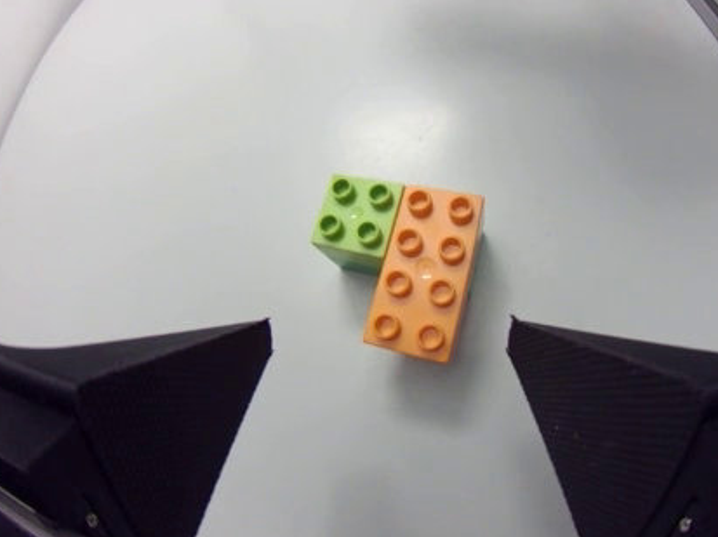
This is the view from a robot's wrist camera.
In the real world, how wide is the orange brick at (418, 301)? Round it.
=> 3 centimeters
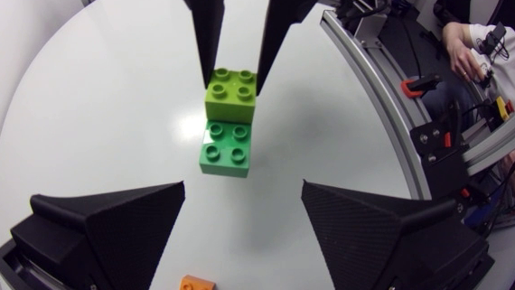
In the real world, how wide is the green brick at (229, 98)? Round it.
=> 3 centimeters
